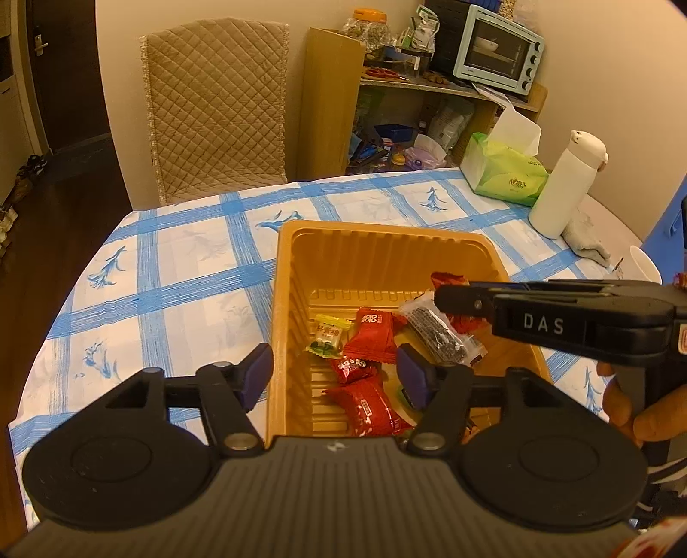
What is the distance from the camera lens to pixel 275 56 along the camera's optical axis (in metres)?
0.776

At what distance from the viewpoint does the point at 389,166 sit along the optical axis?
1017 mm

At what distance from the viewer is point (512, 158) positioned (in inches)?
17.92

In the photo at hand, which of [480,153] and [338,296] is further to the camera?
[480,153]

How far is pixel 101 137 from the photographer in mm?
1969

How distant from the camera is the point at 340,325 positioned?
0.919 feet

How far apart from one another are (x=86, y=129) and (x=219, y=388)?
2.974 metres

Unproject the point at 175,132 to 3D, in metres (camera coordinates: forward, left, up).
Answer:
(0.792, 0.469, 0.408)

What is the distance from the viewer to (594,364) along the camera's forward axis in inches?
11.39

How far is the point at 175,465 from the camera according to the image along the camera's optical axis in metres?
0.048

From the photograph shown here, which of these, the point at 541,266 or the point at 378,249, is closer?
the point at 378,249

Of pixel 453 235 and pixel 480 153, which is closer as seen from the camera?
pixel 453 235

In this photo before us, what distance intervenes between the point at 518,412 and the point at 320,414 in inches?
7.77

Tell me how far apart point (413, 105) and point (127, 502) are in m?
1.502

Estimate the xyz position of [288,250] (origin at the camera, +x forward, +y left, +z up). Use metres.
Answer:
(0.259, 0.038, 0.017)

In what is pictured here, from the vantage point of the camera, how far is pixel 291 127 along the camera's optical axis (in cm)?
116.3

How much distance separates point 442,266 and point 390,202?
155mm

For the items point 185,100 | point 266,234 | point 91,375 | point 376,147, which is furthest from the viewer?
point 376,147

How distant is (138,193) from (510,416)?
138.0cm

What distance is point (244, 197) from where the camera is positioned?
408 mm

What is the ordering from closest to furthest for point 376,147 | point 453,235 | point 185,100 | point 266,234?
1. point 453,235
2. point 266,234
3. point 185,100
4. point 376,147

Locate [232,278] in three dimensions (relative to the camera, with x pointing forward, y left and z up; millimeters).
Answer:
(315, 105, -7)

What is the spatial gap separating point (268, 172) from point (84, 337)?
2.883 ft
